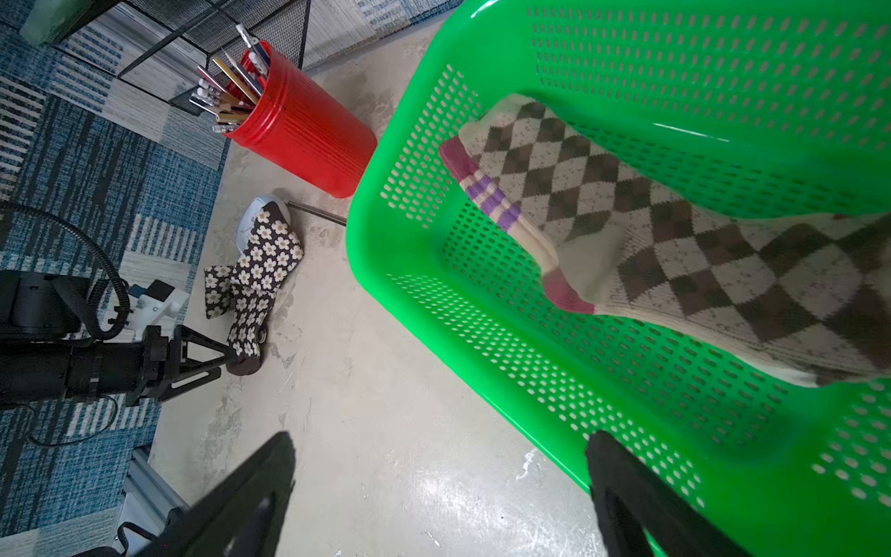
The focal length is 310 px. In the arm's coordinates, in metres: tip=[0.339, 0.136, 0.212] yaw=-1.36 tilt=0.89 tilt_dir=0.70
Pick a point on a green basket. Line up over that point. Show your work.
Green basket: pixel (366, 231)
Spot straight below the gripper: (530, 420)
Gap right in the picture ≈ -0.141 m
Gap up in the picture ≈ 0.142 m
Picture right, in the arm's axes = (cos(yaw), sin(yaw)) = (cos(-1.36), sin(-1.36)) = (0.209, -0.978)
Picture up, in the arm's axes = (-sin(yaw), cos(yaw)) = (0.978, 0.209)
Move = gap right × picture right + gap up × picture up = -0.141 × (0.209, -0.978) + 0.142 × (0.978, 0.209) = (0.109, 0.168) m
New position = tip + move = (0.339, 0.136) + (0.109, 0.168) = (0.448, 0.304) m
Length of the move = √(0.109² + 0.168²) = 0.200 m
Lined up before the move (within 0.02 m)? 0.200 ≥ 0.02, so no
